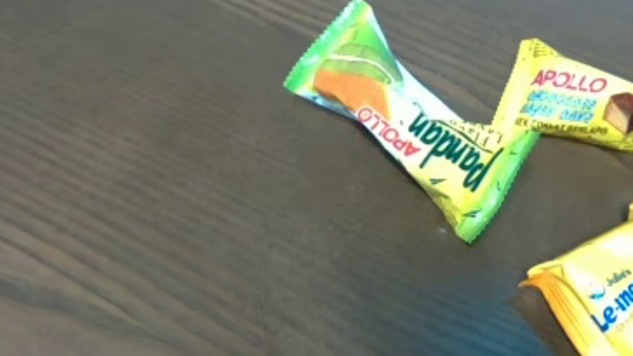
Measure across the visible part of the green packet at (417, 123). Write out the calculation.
Real size ~ 12.0 cm
Endpoints: (311, 43), (507, 191)
Size in pixels = sqrt((507 - 311)**2 + (191 - 43)**2) = 246 px
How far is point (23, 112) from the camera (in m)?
0.26
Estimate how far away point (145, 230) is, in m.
0.23
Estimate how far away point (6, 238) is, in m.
0.22
